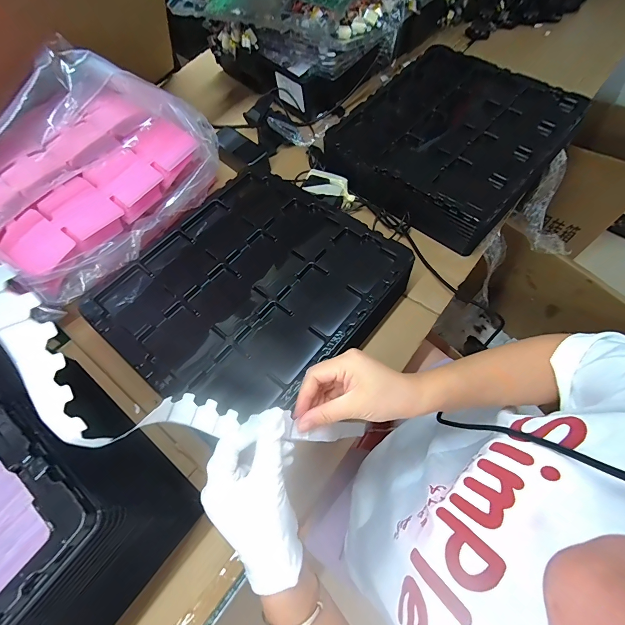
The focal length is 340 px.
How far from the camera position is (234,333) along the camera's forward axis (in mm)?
459

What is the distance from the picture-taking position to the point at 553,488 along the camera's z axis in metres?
0.242

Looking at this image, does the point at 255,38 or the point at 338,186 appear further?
the point at 255,38

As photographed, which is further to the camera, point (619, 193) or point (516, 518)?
point (619, 193)

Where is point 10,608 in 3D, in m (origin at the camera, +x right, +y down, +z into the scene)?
(-0.206, 0.202, 0.231)

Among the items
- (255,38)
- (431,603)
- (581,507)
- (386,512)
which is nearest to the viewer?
(581,507)

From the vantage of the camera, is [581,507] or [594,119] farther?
[594,119]

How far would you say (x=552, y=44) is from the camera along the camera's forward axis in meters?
0.939

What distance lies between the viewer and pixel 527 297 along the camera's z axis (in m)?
1.016

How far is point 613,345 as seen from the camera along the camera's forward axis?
347 millimetres

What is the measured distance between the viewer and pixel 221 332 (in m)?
0.460

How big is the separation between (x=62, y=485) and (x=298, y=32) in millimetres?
787

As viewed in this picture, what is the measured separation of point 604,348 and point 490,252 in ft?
0.976

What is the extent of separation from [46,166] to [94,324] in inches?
10.57

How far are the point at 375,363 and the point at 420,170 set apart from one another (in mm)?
398

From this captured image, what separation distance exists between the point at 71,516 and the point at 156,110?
1.852 ft

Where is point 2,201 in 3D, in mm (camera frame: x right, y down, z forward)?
(-453, -162, 496)

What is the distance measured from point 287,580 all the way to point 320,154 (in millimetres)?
665

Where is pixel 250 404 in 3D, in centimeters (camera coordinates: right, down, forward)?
(-7.6, 11.4, 42.0)

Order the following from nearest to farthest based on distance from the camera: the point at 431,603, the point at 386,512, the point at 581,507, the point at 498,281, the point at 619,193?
the point at 581,507 < the point at 431,603 < the point at 386,512 < the point at 498,281 < the point at 619,193

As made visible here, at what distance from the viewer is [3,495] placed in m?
0.264

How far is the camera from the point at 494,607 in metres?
0.218

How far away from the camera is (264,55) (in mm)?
715
